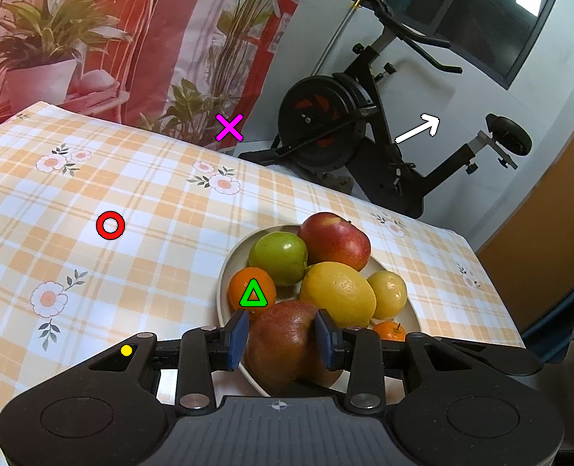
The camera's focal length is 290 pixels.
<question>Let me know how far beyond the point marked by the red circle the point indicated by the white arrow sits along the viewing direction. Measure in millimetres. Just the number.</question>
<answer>964</answer>
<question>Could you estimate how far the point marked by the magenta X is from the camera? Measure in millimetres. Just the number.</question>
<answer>916</answer>
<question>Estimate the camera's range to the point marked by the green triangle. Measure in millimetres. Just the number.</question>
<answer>197</answer>
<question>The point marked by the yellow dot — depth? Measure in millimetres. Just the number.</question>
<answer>80</answer>
